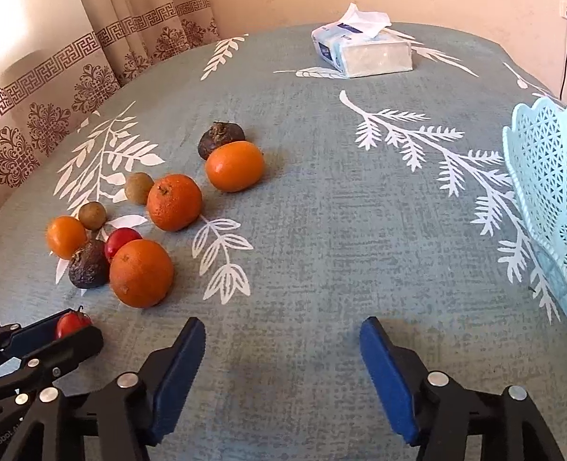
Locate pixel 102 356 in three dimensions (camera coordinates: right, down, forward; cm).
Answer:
(-10.7, 7.2, 13.5)

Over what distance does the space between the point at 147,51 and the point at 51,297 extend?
27.88 inches

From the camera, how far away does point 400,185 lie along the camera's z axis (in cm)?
17.8

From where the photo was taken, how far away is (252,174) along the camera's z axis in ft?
0.638

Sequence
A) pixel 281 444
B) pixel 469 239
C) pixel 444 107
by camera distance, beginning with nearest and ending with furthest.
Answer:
pixel 281 444, pixel 469 239, pixel 444 107

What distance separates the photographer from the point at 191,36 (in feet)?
2.960

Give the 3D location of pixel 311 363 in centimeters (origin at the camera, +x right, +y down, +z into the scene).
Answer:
(1.2, 5.8, 11.7)

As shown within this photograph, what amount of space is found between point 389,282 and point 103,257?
0.182m

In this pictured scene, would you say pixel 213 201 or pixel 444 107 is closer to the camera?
pixel 213 201

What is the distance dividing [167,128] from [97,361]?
0.267 metres

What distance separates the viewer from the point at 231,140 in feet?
0.748

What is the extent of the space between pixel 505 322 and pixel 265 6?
3.897ft

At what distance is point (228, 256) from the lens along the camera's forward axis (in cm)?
16.9

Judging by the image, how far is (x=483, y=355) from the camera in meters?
0.099

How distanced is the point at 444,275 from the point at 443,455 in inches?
4.08

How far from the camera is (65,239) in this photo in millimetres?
183

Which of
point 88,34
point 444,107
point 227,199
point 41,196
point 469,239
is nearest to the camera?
point 469,239

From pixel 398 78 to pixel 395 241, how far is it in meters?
0.232

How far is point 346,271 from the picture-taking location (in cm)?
14.5

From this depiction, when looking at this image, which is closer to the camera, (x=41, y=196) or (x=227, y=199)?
(x=227, y=199)

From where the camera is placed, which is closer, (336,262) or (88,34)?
(336,262)

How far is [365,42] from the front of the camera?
10.62 inches

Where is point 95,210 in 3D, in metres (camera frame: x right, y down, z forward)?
(-0.158, -0.019, 0.209)
